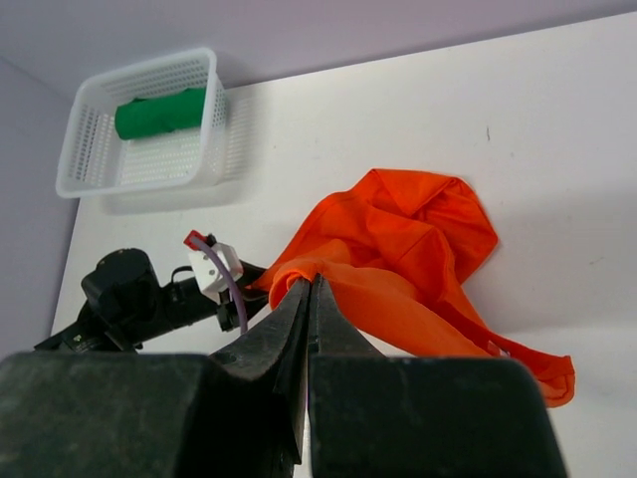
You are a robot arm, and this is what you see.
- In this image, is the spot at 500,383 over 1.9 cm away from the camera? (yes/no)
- Yes.
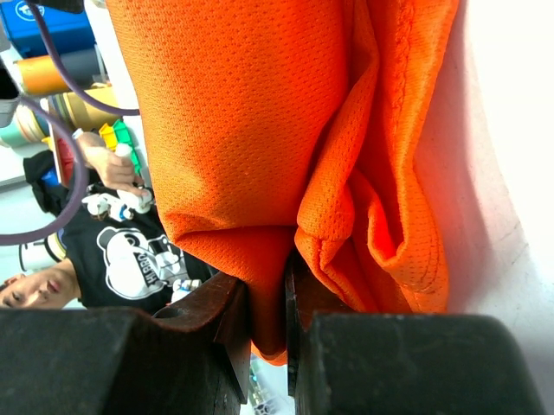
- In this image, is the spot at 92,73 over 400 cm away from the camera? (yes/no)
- No.
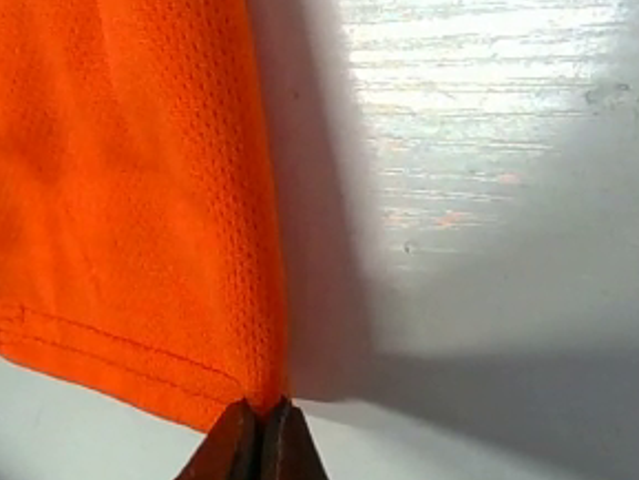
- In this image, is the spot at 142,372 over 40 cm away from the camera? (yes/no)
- No.
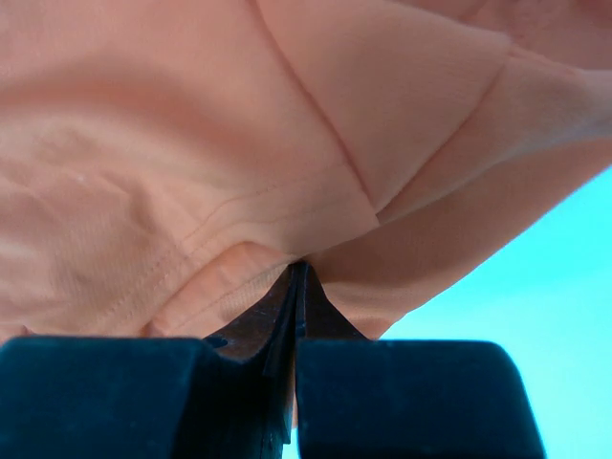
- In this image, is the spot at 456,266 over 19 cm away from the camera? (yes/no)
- No.
